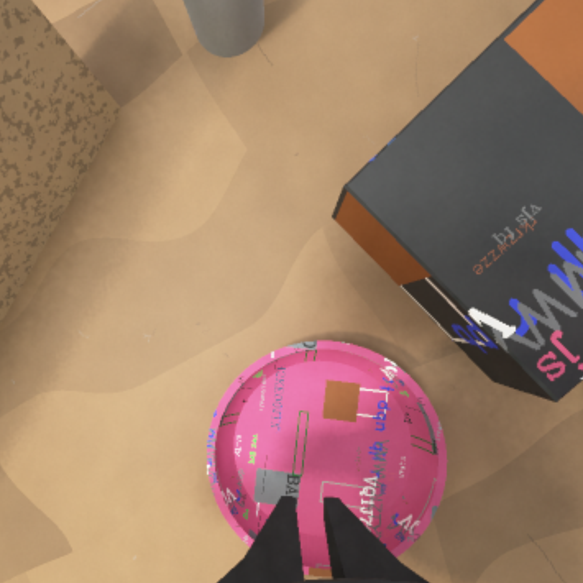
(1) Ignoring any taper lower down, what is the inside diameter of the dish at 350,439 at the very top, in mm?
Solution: 78 mm.
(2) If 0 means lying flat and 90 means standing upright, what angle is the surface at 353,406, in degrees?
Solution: 0 deg.
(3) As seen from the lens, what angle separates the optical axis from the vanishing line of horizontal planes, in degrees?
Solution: 86 deg.
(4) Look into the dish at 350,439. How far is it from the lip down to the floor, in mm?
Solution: 10 mm.
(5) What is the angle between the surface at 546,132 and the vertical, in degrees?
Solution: 90 deg.
